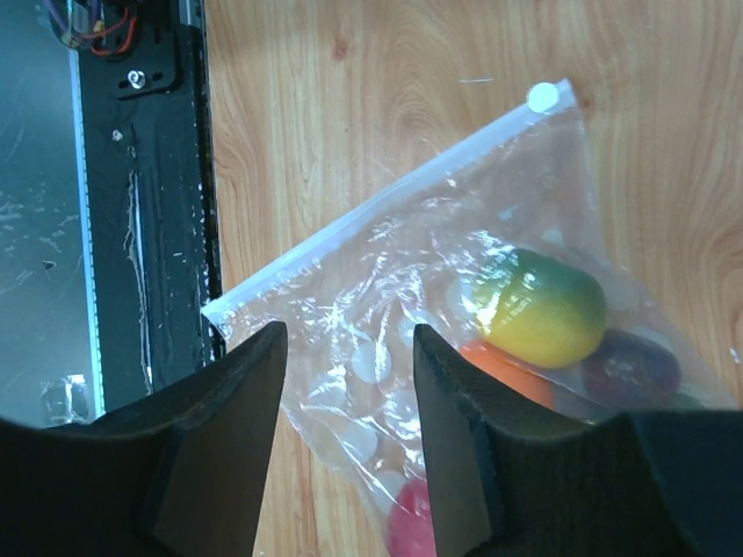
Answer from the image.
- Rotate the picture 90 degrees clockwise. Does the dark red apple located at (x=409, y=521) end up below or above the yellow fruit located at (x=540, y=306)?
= above
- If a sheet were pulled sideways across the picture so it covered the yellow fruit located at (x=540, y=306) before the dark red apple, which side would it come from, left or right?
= right
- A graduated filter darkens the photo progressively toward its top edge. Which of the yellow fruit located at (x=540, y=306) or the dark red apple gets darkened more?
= the yellow fruit
